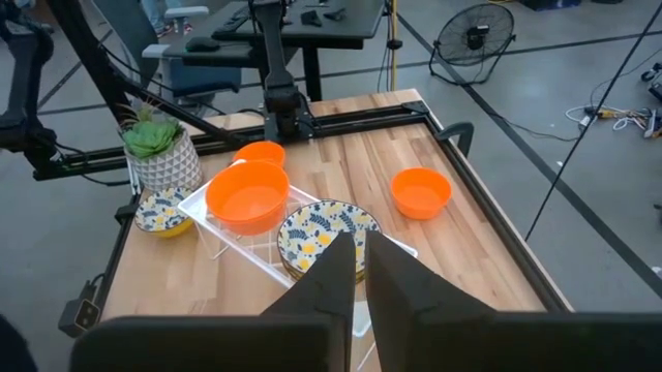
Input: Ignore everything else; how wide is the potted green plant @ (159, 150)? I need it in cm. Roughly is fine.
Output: 13 centimetres
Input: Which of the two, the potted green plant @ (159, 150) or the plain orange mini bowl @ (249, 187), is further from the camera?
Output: the potted green plant
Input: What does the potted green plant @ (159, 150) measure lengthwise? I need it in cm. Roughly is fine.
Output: 18 centimetres
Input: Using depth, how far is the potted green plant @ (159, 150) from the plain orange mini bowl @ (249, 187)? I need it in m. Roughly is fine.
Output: 0.27 metres
